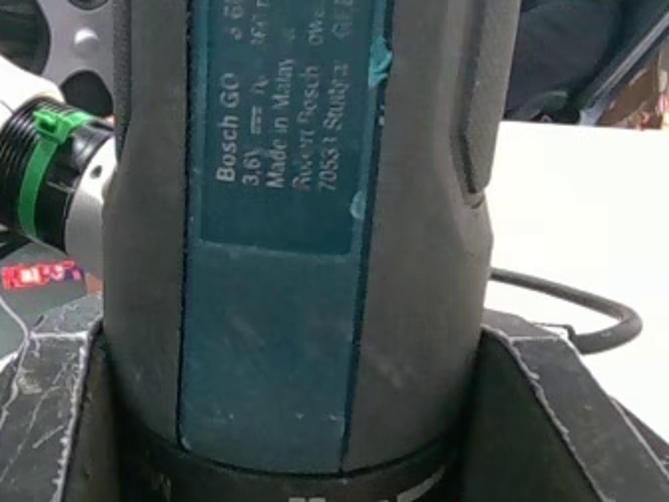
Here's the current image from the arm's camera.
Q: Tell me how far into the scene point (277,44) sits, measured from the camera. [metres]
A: 0.061m
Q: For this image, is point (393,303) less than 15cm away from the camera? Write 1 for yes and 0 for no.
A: 1
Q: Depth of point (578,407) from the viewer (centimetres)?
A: 7.1cm
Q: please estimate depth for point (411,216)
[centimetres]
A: 6.6cm
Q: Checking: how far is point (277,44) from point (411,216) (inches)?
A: 0.7in
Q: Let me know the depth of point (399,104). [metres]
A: 0.063m
